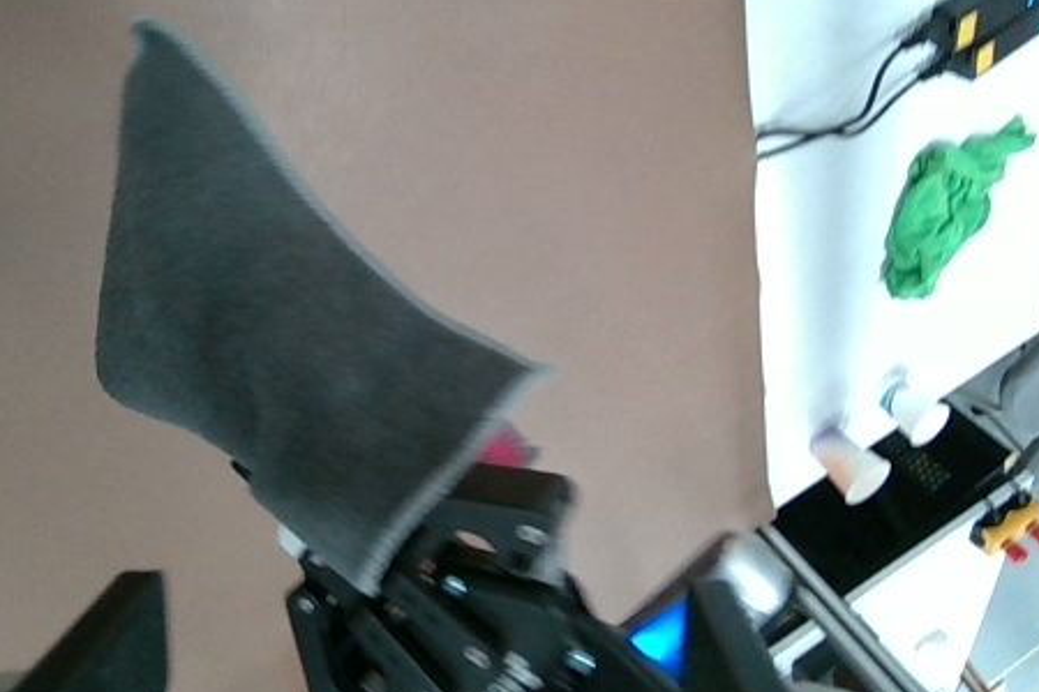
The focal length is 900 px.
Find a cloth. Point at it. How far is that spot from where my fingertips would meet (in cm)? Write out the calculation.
Where the fingertips would meet: at (426, 629), depth ≈ 16.4 cm
Cloth: at (950, 178), depth ≈ 105.9 cm
Ahead = object depth − fingertip depth = 105.9 − 16.4 = 89.5 cm
Right of the fingertips ≈ 56.6 cm
Down from the fingertips ≈ -19.6 cm
Total distance = √(ahead² + right² + down²) = √(89.5² + 56.6² + (-19.6)²) = 107.7 cm
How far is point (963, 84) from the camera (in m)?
0.982
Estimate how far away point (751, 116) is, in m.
0.841
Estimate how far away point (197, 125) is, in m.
0.288
